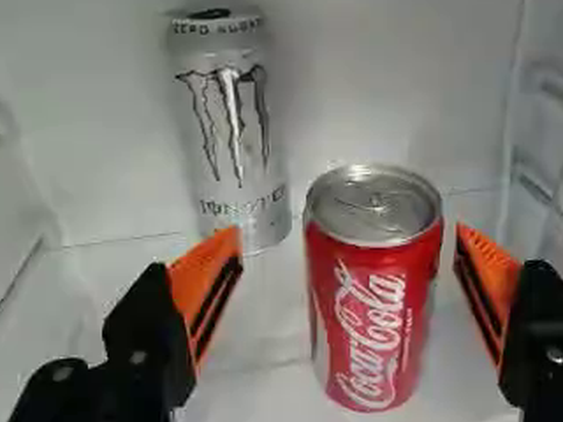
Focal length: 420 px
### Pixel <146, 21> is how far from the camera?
about 27.0 cm

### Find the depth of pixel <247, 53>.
about 22.3 cm

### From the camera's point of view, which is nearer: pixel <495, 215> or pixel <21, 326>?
pixel <21, 326>

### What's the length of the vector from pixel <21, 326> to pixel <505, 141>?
about 37.6 cm

